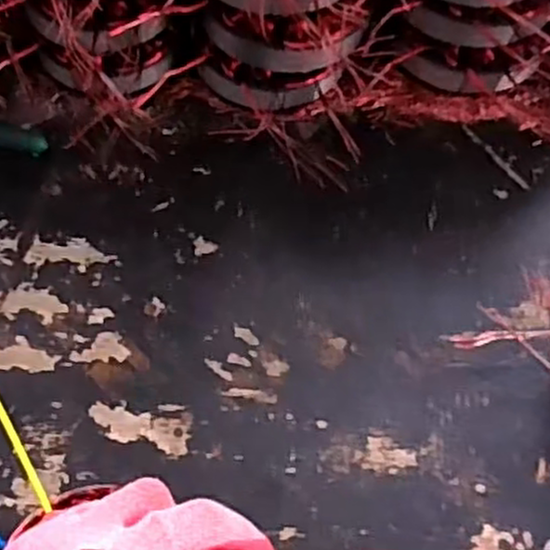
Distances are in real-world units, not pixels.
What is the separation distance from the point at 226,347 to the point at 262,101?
131mm

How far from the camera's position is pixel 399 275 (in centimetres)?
38.8

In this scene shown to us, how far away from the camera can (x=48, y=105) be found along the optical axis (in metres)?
0.404

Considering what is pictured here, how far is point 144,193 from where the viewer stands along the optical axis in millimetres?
390

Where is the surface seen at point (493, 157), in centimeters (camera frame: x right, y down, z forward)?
(11.4, -6.4, 42.1)

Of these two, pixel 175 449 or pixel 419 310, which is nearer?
pixel 175 449

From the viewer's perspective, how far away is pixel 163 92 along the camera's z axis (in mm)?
415

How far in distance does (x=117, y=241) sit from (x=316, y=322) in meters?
0.108

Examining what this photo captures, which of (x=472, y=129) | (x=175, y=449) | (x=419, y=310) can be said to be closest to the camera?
(x=175, y=449)

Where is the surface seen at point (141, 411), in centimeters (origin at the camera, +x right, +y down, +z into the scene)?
(-6.2, 6.2, 34.3)

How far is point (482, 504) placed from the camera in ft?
1.140

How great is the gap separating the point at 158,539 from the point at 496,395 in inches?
7.25

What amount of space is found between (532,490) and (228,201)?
19.1cm

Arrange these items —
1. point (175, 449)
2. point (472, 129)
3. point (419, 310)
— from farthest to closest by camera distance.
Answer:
1. point (472, 129)
2. point (419, 310)
3. point (175, 449)

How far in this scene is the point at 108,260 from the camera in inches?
14.64

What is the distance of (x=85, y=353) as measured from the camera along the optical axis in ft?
1.151

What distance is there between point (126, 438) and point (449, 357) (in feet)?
0.511

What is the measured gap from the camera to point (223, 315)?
368 mm

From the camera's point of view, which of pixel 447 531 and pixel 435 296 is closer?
pixel 447 531

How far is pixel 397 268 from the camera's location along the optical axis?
0.389 m

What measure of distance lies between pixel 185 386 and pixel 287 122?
0.158 m

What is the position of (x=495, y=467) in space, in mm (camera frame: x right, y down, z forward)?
(93, 83, 355)

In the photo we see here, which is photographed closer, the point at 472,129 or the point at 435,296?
the point at 435,296
